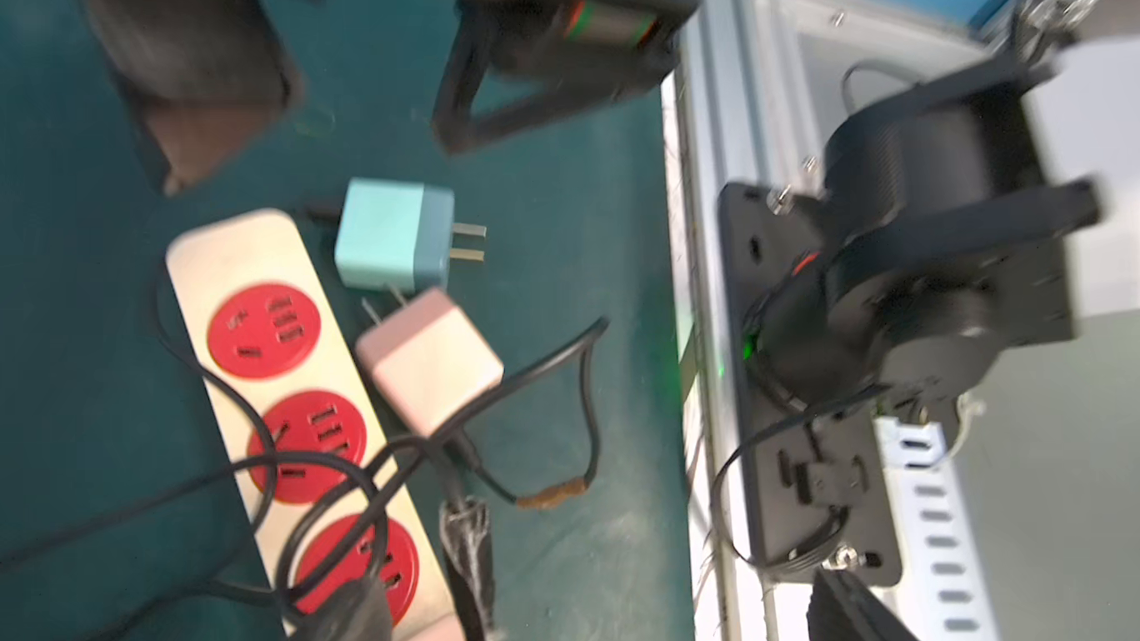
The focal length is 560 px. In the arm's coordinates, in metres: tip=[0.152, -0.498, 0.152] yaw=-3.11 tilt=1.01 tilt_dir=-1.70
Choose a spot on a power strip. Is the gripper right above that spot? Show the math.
Power strip: pixel (257, 313)
Spot straight below the gripper: (509, 585)
Error right in the image: about -0.101 m
Error up in the image: about 0.080 m
Image right, in the arm's axes = (cos(yaw), sin(yaw)) = (cos(-3.11), sin(-3.11)) = (-1.000, -0.032)
Image up, in the arm's axes = (-sin(yaw), cos(yaw)) = (0.032, -1.000)
Move = error right * image right + error up * image up = -0.101 * (-1.000, -0.032) + 0.080 * (0.032, -1.000) = (0.104, -0.077) m
Goal = tip + move = (0.152, -0.498) + (0.104, -0.077) = (0.256, -0.575) m
Distance to move = sqrt(0.104^2 + (-0.077)^2) = 0.129 m
Lined up (within 0.02 m)? 0.129 >= 0.02, so no
